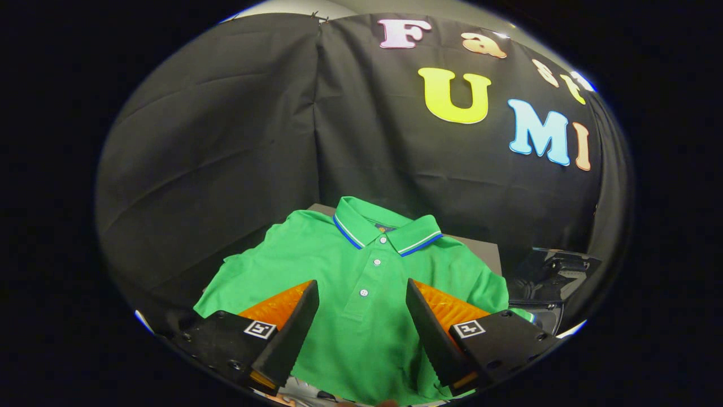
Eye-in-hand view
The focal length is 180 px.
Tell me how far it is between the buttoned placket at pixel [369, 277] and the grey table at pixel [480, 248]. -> 7.5 inches
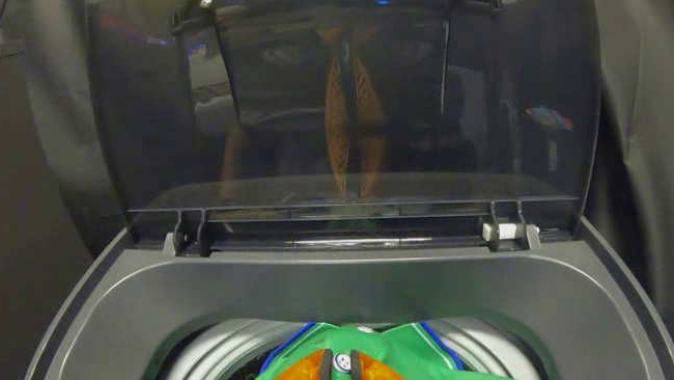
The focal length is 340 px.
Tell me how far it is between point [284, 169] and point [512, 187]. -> 6.1 inches
